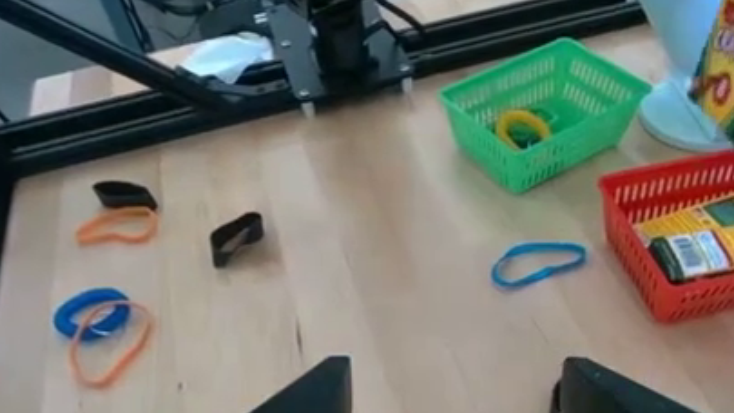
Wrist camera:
width of the green basket at x=559, y=78 more than 31 centimetres?
1) Yes 2) No

2

Should the green basket at x=559, y=78 be slid right or left to be centred horizontally, assuming the camera doesn't move?
1) right 2) left

2

I need the image direction: is the red basket at x=647, y=192 up or down from the green basket at x=559, y=78 in this shot?
1) up 2) down

2

Which way sideways should the red basket at x=647, y=192 move so that it sits halfway across the photo horizontally?
1) right 2) left

2

